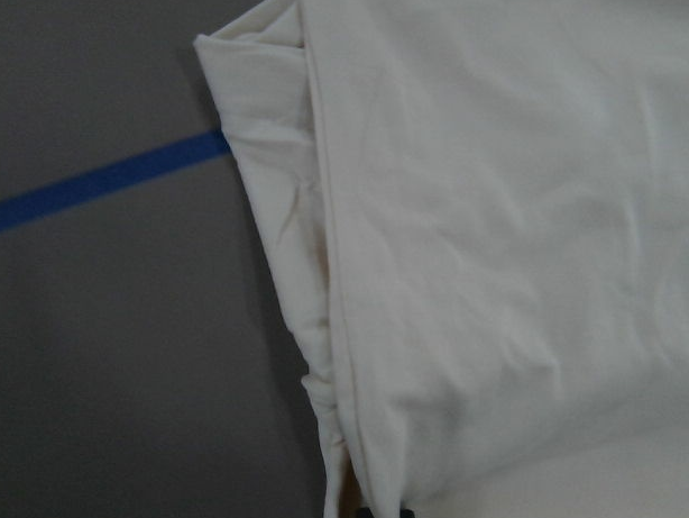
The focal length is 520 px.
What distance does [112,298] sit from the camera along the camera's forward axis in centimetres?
18.4

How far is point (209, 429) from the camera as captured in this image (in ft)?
0.583

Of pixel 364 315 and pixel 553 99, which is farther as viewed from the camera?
pixel 553 99

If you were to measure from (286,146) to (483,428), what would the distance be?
0.396ft

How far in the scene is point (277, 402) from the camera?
0.592 ft

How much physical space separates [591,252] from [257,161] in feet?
0.424

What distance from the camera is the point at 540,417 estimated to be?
6.98 inches

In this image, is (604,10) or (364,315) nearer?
(364,315)

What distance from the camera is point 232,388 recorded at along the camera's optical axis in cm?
18.0

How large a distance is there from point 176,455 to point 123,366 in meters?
0.035

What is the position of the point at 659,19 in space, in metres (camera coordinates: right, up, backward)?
(0.128, 0.097, -0.210)

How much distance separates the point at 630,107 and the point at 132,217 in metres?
0.194

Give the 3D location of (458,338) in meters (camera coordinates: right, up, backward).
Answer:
(0.039, -0.027, -0.177)

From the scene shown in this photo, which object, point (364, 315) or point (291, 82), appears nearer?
point (364, 315)

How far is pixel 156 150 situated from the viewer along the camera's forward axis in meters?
0.193

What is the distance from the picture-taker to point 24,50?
0.198m

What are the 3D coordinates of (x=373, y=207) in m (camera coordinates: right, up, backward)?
(0.010, 0.019, -0.189)

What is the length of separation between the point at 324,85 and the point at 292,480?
142mm

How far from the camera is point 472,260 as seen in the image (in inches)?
7.46

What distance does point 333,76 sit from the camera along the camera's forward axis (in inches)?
7.80

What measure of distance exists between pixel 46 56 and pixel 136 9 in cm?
3.8
